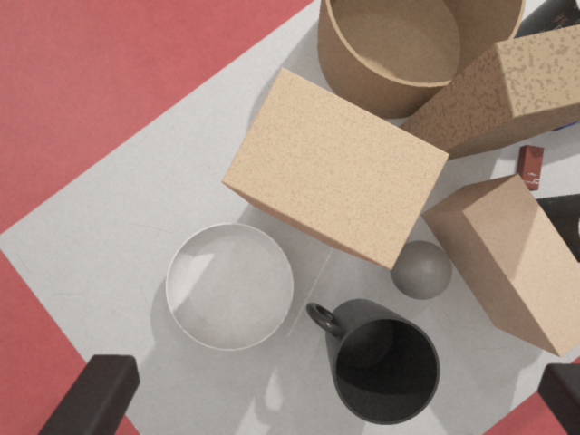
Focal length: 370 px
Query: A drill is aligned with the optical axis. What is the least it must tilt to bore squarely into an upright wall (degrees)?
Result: 88 degrees
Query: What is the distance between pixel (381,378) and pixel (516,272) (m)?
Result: 0.18 m
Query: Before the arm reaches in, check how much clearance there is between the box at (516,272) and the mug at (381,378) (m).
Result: 0.09 m
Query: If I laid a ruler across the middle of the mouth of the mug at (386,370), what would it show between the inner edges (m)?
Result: 0.09 m
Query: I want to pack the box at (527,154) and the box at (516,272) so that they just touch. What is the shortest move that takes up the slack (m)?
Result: 0.05 m
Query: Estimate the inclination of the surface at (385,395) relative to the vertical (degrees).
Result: 3 degrees
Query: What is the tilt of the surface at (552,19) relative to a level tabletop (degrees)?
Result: 90 degrees
